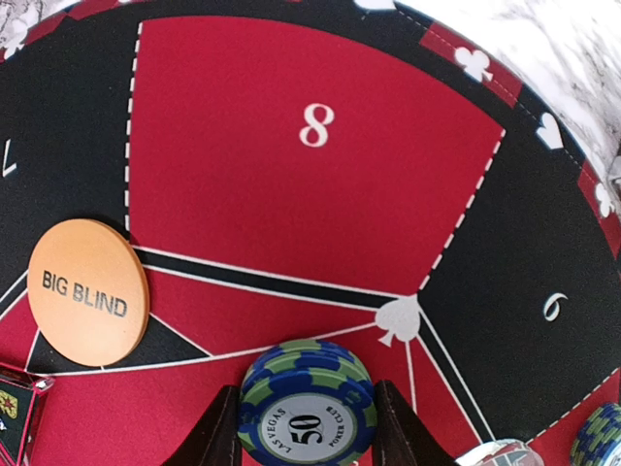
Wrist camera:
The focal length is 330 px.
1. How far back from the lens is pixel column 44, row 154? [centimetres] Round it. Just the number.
9
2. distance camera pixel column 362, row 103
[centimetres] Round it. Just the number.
10
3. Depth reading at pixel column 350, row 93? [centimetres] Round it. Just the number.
10
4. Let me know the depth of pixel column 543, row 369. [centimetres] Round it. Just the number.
10
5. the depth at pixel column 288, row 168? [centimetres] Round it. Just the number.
10
